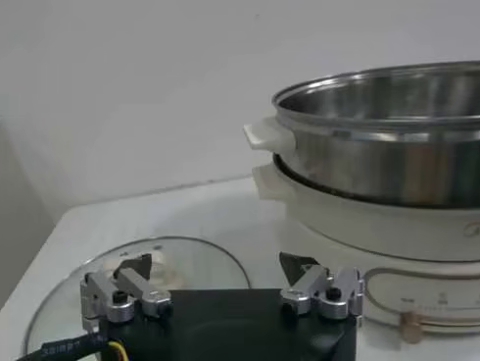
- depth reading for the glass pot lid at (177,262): 48.6 cm
